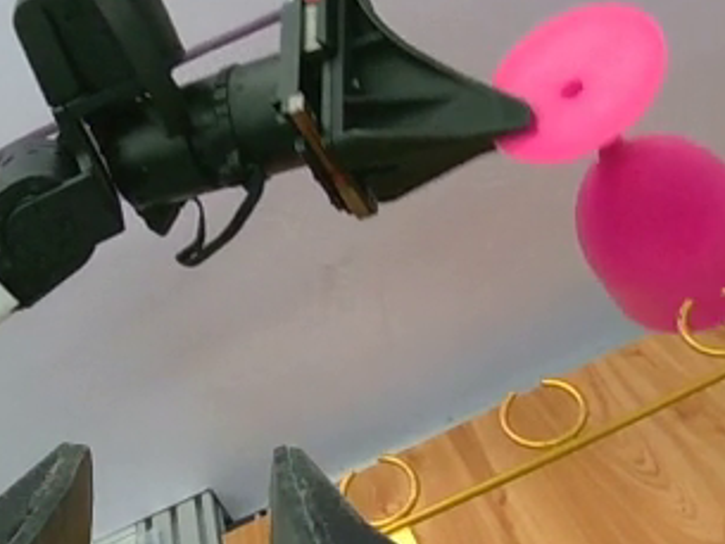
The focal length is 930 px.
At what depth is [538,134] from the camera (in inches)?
15.81

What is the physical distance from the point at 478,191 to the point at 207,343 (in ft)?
0.94

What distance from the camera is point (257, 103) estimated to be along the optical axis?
17.25 inches

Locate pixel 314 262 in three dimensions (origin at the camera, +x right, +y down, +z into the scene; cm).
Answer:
(-4.6, -0.8, 86.6)

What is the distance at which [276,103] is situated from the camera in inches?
17.01

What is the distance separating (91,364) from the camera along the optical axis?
0.85m

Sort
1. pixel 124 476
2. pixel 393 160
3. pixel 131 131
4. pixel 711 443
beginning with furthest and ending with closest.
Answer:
pixel 124 476 > pixel 711 443 > pixel 131 131 > pixel 393 160

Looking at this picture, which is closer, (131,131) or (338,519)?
(338,519)

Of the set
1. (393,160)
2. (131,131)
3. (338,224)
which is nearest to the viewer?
(393,160)

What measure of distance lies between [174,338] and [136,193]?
417 mm

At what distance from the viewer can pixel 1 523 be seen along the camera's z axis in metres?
0.10

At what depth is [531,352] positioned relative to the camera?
3.182 ft

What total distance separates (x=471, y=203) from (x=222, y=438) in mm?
337

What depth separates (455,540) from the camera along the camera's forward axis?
787 mm

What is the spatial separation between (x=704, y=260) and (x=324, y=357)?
0.51 meters

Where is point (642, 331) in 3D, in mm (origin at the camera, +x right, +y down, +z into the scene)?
(282, 63, 992)

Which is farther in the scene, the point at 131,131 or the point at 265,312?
the point at 265,312

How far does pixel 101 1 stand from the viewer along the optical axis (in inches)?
15.98

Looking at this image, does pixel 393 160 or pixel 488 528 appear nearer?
pixel 393 160

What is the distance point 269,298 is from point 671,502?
38.1 cm

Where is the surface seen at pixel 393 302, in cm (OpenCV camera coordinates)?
(2.7, 3.1, 90.5)

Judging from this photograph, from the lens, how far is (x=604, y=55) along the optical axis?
0.40m

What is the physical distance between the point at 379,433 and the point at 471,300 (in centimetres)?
17.1
